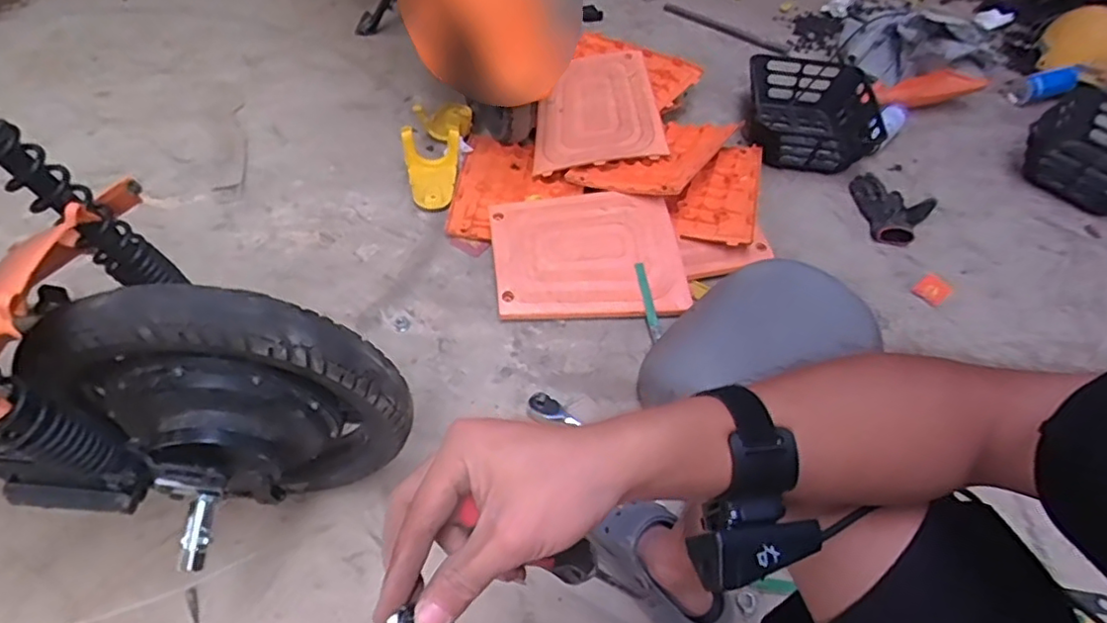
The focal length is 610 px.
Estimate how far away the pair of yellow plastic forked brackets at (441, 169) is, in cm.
128.8
